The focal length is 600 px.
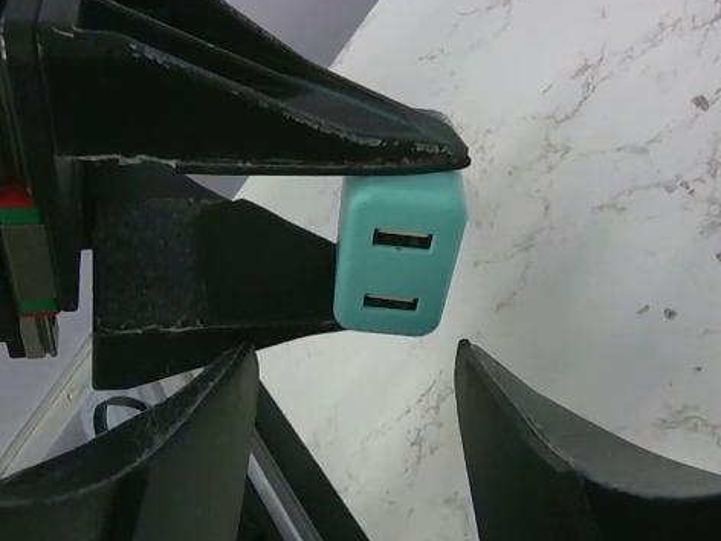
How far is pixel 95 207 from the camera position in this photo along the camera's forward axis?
0.164 metres

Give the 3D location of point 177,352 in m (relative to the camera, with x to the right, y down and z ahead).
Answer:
(-0.044, 0.020, 0.143)

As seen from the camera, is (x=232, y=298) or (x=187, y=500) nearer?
(x=187, y=500)

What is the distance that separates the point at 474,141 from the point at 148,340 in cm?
28.2

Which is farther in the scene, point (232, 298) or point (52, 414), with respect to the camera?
point (52, 414)

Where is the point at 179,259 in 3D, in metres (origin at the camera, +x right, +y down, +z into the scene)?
(-0.046, -0.003, 0.153)

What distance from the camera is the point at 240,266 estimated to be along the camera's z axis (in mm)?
155

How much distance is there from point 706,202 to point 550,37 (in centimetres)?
15.3

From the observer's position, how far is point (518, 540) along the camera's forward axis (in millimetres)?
89

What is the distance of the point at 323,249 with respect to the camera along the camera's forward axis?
6.52 inches

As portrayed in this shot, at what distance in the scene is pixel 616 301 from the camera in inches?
11.12

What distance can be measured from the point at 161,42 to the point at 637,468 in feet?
0.350

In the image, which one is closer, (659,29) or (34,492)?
(34,492)

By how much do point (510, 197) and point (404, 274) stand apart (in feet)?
0.746

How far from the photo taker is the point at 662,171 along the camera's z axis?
29.2 centimetres

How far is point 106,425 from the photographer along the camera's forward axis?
0.485 meters

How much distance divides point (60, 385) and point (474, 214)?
43.9 centimetres

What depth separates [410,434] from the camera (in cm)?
32.3

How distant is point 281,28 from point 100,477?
51.2cm

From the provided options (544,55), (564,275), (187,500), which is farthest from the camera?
(544,55)

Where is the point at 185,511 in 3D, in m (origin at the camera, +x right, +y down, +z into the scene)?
(-0.026, 0.036, 0.089)

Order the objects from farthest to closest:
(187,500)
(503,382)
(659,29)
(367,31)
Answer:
(367,31) > (659,29) > (503,382) > (187,500)

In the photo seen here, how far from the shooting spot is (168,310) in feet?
0.459
